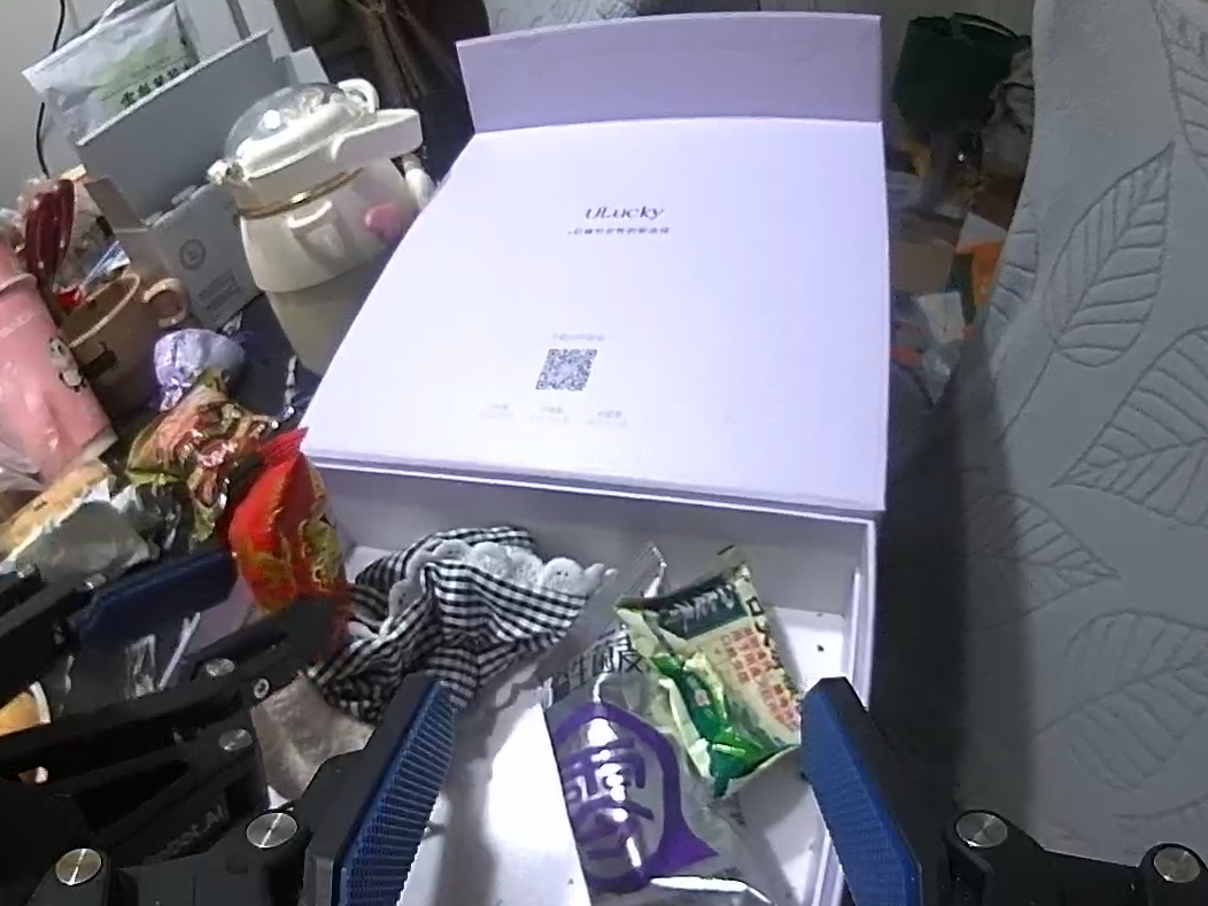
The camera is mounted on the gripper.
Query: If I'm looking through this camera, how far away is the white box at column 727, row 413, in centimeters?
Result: approximately 22.7 centimeters
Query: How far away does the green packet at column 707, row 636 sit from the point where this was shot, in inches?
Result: approximately 7.8 inches
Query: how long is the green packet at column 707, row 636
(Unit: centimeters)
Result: approximately 5.6 centimeters
